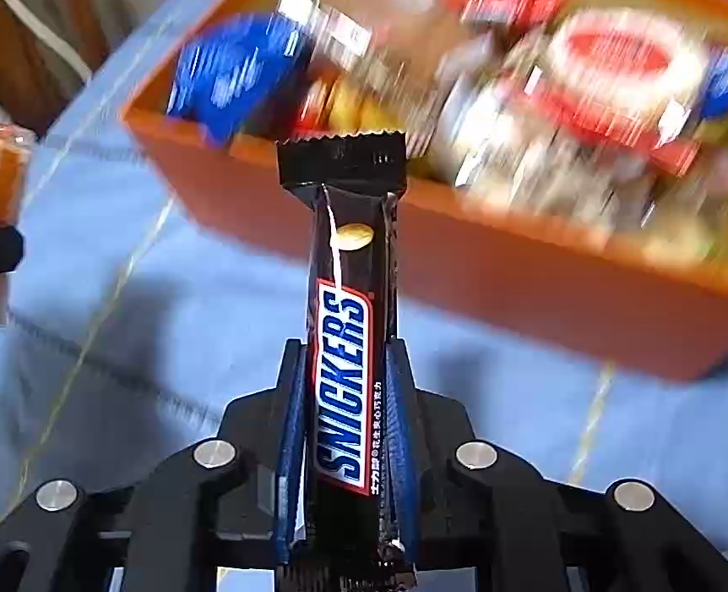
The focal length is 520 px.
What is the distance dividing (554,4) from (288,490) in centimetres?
28.4

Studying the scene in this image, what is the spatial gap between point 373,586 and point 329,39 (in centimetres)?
22.2

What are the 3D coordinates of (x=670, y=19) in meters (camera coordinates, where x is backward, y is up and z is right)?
(-0.259, 0.171, 0.204)

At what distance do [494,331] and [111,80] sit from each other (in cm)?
43.1

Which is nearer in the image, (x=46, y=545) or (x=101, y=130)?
(x=46, y=545)

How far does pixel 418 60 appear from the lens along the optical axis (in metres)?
0.219

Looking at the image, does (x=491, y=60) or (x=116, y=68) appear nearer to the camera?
(x=491, y=60)

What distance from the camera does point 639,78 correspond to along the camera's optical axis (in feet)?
0.578

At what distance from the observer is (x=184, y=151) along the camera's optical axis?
23.7 centimetres

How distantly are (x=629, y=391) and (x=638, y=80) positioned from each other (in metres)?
0.161

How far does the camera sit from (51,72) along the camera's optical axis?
0.609m

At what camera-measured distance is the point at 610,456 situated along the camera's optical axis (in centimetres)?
24.0

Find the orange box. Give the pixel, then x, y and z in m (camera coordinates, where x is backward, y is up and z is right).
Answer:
(513, 257), at (-0.200, 0.014, 0.060)

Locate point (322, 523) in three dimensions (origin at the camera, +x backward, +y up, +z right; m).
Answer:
(-0.093, -0.044, -0.008)

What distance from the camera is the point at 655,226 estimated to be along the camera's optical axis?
215 mm

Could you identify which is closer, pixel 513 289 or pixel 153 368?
pixel 513 289

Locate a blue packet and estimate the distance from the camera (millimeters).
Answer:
(230, 75), 224 millimeters

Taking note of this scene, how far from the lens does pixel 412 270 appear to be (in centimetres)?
24.9

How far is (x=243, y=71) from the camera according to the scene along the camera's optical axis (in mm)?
225
